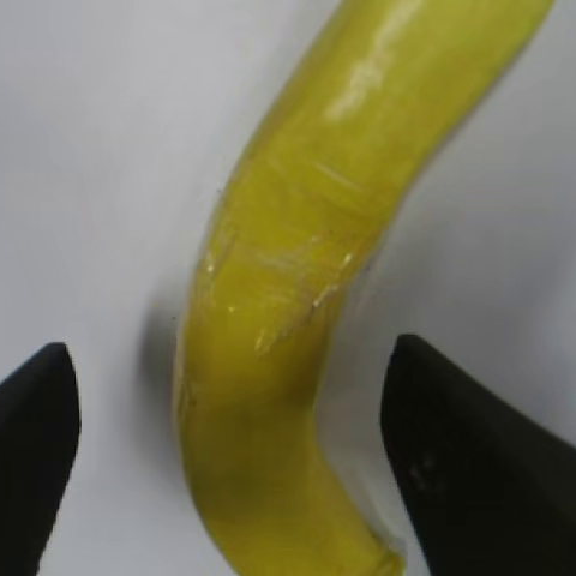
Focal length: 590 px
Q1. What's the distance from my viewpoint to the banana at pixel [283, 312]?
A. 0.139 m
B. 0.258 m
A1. A

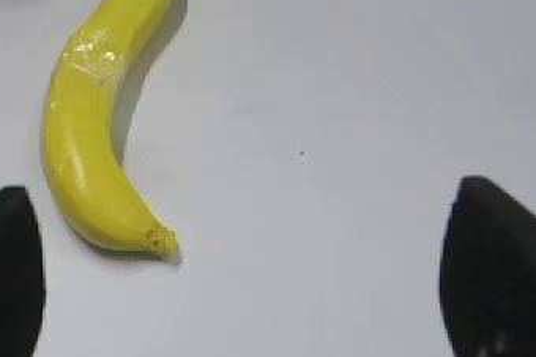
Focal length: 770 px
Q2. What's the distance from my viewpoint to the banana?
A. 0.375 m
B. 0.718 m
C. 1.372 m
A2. A

